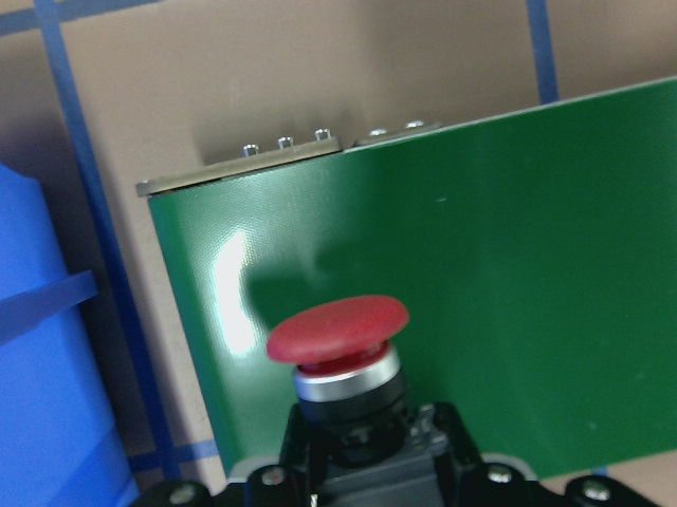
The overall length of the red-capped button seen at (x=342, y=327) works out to 1.6 inches.
